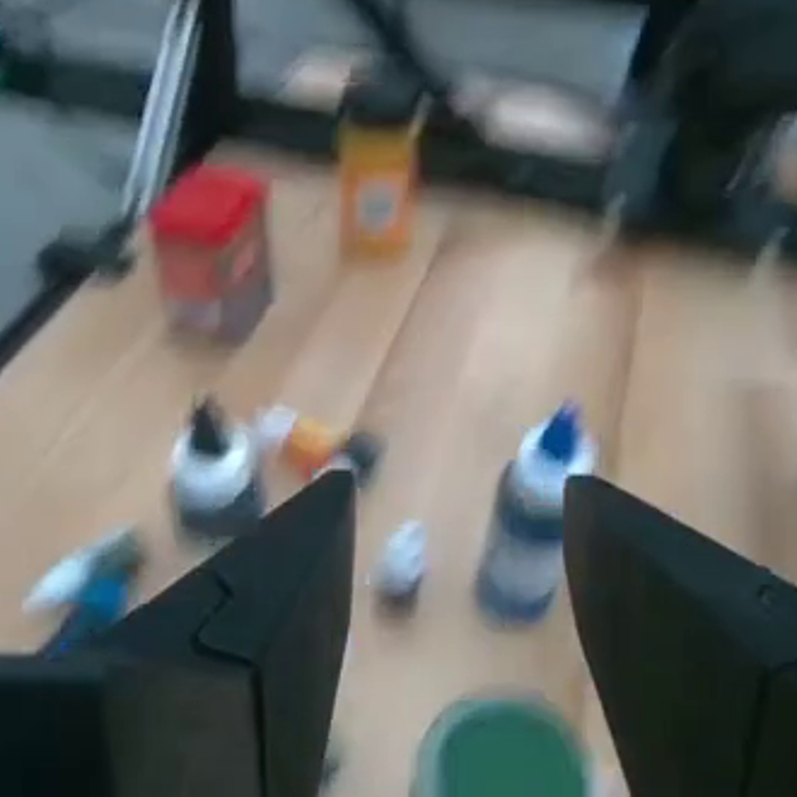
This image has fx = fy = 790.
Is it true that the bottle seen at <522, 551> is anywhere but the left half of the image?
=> yes
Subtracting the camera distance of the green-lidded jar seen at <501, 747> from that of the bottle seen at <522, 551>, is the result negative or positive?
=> positive
